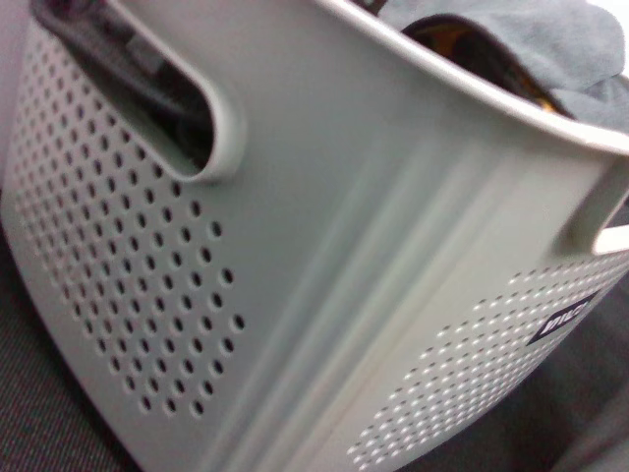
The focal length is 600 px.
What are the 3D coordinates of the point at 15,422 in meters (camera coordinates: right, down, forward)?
(-0.123, 0.077, 0.253)

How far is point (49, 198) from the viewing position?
0.255 m

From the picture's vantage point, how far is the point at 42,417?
26.0cm

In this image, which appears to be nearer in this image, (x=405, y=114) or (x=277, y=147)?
(x=405, y=114)

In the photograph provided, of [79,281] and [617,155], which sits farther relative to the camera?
[79,281]

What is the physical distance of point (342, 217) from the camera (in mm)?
156

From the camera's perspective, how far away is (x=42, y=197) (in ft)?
0.852

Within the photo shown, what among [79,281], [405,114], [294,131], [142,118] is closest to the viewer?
[405,114]

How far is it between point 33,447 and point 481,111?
0.222 meters

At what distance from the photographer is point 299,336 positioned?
18.0cm

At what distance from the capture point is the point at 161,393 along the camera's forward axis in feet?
0.753

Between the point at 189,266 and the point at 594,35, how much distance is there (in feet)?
1.005

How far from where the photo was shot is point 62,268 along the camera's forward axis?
10.23 inches

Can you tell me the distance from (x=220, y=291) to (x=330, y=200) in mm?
59

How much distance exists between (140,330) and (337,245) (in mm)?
105

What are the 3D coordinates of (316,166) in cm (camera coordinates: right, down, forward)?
(0.2, -1.9, 15.6)

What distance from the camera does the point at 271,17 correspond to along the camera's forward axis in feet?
0.501

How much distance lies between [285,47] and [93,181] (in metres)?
0.109

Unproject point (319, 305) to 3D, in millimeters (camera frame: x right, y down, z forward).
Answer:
(3, 19, 172)

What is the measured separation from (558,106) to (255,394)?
0.730 feet

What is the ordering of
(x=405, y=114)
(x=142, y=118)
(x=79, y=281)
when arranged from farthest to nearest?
(x=79, y=281) → (x=142, y=118) → (x=405, y=114)

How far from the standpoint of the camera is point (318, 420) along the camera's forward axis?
20.0 cm

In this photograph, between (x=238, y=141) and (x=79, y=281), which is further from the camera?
(x=79, y=281)
